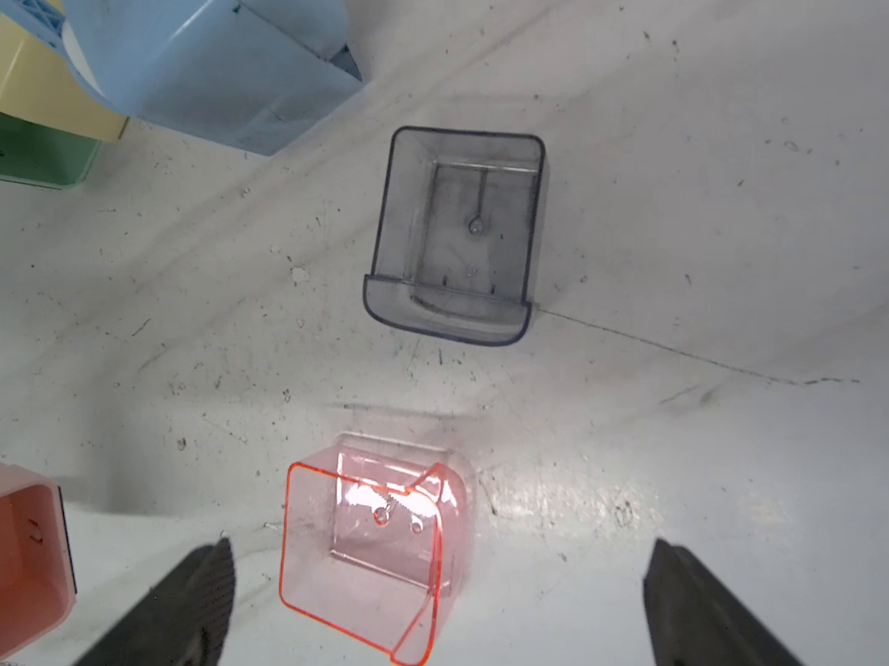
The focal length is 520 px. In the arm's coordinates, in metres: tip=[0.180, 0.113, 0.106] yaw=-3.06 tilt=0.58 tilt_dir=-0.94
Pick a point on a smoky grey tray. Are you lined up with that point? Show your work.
Smoky grey tray: at (455, 233)
Spot straight below the gripper: (531, 437)
Offset right in the picture: about -0.026 m
Offset up in the picture: about 0.069 m
Picture right, in the arm's axes = (cos(yaw), sin(yaw)) = (cos(-3.06), sin(-3.06)) = (-0.997, -0.082)
Picture up, in the arm's axes = (-sin(yaw), cos(yaw)) = (0.082, -0.997)
Move = offset right * picture right + offset up * picture up = -0.026 * (-0.997, -0.082) + 0.069 * (0.082, -0.997) = (0.032, -0.067) m
New position = tip + move = (0.180, 0.113) + (0.032, -0.067) = (0.212, 0.046) m
Length of the move = sqrt(0.032^2 + (-0.067)^2) = 0.074 m
Lined up (within 0.02 m)? 0.074 >= 0.02, so no
